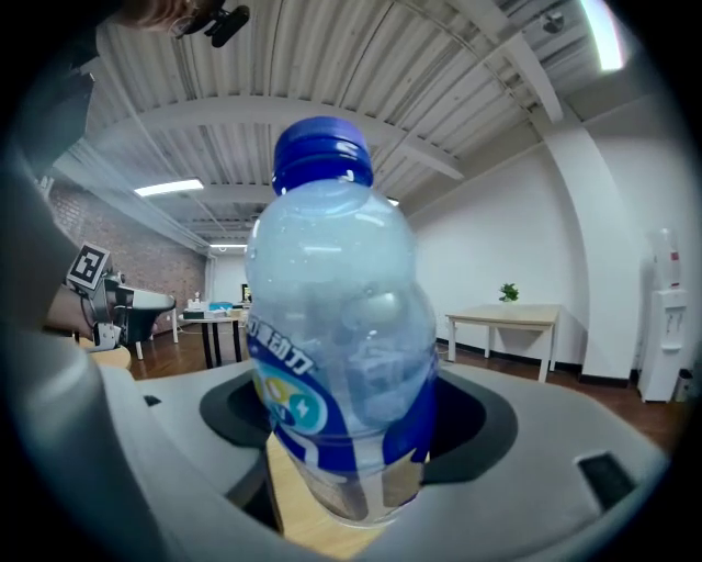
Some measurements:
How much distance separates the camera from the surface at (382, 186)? Depth: 2.905 meters.
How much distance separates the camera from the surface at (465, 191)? Depth: 2.129 meters.
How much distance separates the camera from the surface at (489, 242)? Depth: 1.894 meters.
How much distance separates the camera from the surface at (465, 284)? Depth: 2.313 meters.
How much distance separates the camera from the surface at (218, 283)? Depth: 4.131 meters.
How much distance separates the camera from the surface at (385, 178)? Depth: 2.672 meters.
